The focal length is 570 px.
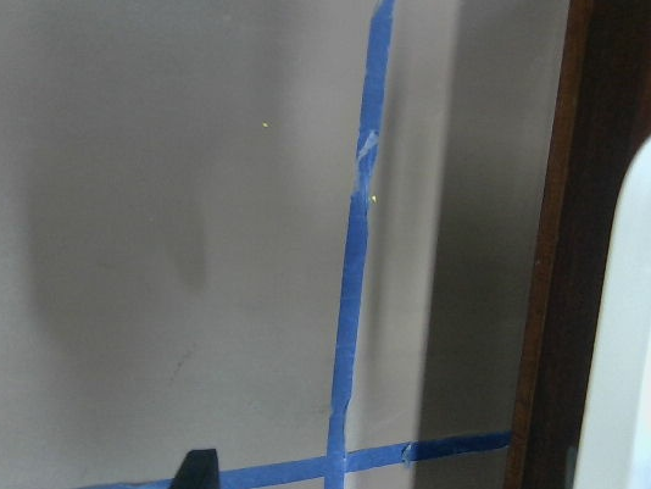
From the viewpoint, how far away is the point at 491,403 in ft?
0.95

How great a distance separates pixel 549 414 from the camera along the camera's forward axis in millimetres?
273

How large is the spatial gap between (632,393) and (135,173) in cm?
17.1

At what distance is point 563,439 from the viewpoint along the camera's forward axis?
0.867 ft

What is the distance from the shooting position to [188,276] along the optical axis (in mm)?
220

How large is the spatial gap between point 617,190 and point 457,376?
11.4 centimetres

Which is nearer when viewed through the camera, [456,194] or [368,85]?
[368,85]

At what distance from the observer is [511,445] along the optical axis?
0.30 meters

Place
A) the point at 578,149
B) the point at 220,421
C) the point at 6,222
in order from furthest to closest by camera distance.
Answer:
the point at 578,149 → the point at 220,421 → the point at 6,222

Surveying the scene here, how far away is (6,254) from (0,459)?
0.07m

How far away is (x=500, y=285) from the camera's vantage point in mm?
281

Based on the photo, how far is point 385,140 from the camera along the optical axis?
0.24m

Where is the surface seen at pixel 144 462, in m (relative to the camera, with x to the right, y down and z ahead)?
(-0.071, 0.086, 0.224)

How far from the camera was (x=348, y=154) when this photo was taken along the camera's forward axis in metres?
0.24

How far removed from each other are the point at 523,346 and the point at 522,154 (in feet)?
0.33

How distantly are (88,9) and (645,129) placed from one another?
21.8 centimetres

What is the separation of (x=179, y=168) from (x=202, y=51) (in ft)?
0.14

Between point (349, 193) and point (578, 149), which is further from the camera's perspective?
point (578, 149)

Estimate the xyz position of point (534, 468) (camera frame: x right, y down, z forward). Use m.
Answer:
(0.106, 0.114, 0.281)

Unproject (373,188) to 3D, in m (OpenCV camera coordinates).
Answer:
(0.021, -0.024, 0.246)

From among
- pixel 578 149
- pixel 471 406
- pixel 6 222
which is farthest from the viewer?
pixel 471 406

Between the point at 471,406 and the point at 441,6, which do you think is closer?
the point at 441,6

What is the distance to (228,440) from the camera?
0.775ft
